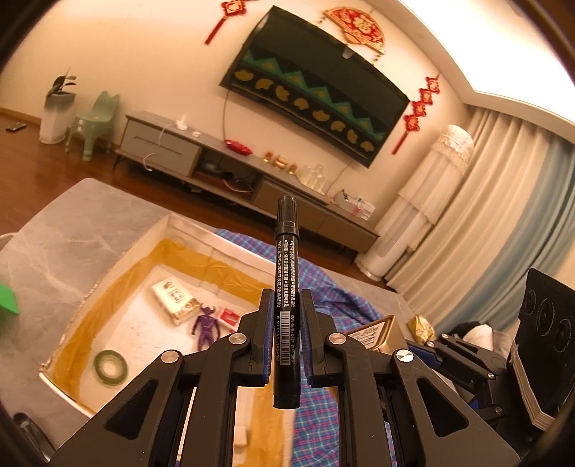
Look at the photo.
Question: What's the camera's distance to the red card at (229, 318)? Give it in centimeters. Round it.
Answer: 35

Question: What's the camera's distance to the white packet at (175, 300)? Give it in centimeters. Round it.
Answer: 31

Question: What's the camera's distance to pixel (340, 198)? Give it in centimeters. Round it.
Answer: 197

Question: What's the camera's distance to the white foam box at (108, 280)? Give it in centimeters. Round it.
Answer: 18

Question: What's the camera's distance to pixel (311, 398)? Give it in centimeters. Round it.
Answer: 30

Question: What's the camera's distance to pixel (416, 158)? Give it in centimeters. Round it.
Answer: 193

